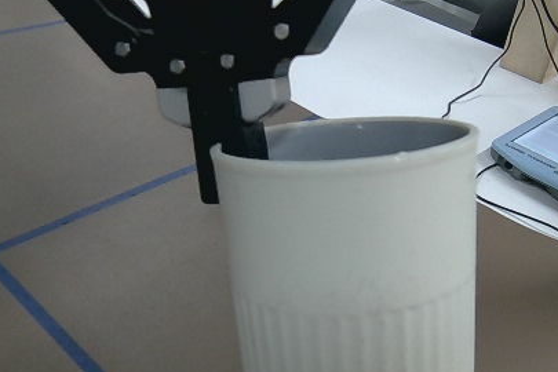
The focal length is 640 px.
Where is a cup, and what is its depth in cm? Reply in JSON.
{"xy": [352, 226], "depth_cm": 19.5}
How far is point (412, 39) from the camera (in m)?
1.30
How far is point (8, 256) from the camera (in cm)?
51.1
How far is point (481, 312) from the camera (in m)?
0.53
